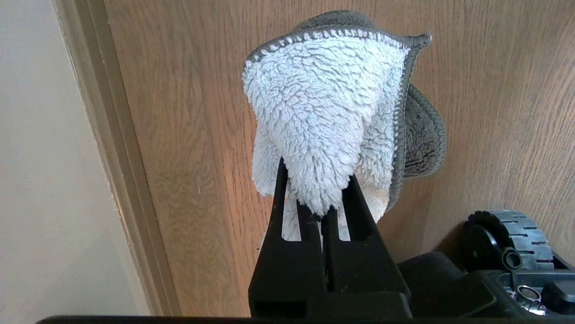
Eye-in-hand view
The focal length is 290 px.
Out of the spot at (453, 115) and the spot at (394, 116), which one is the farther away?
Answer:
spot at (453, 115)
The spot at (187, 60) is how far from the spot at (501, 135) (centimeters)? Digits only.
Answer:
50.2
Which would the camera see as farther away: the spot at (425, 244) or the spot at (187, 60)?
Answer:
spot at (425, 244)
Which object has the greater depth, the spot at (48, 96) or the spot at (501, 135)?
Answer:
spot at (501, 135)
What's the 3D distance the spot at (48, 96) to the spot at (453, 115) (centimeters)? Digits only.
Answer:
53.9
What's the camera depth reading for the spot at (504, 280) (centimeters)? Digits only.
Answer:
36.2
